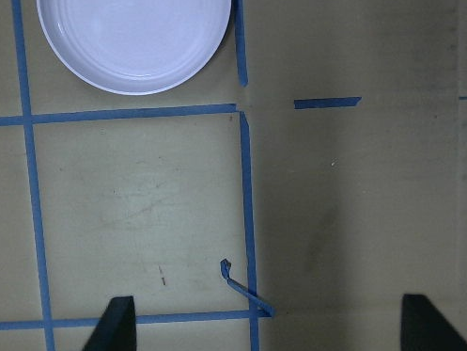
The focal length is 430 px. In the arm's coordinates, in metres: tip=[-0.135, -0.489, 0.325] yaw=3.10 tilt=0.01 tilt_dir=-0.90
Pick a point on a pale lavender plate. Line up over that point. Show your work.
Pale lavender plate: pixel (132, 4)
Where the gripper would land: (249, 165)
Gap right in the picture: about -0.123 m
Gap up in the picture: about 0.176 m
Picture right, in the arm's axes = (cos(yaw), sin(yaw)) = (cos(3.10), sin(3.10)) = (-0.999, 0.042)
Picture up, in the arm's axes = (-sin(yaw), cos(yaw)) = (-0.042, -0.999)
Move = gap right * picture right + gap up * picture up = -0.123 * (-0.999, 0.042) + 0.176 * (-0.042, -0.999) = (0.115, -0.181) m
Target = tip + move = (-0.135, -0.489) + (0.115, -0.181) = (-0.020, -0.670) m
Length of the move = sqrt(0.115^2 + (-0.181)^2) = 0.214 m
Lined up already (within 0.02 m)? 0.214 >= 0.02, so no
